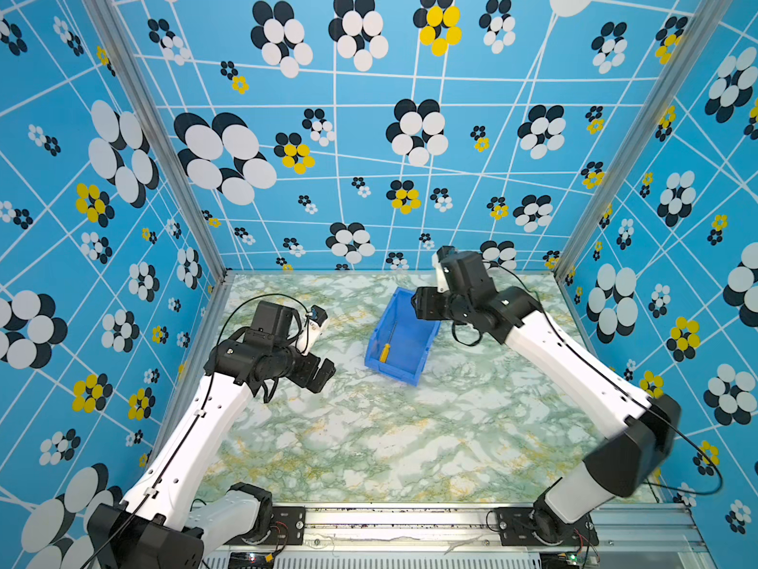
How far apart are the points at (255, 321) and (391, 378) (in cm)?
48.6
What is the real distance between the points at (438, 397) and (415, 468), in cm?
18.8
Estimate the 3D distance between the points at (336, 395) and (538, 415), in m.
0.521
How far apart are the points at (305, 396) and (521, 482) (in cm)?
55.6
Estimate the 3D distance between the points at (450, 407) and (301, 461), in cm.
39.4
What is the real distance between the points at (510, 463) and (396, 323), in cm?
47.5
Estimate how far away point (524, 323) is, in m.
0.516
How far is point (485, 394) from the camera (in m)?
0.942
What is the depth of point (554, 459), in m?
0.837
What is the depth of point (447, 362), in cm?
100.6
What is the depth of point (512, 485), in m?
0.801
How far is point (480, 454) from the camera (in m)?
0.847
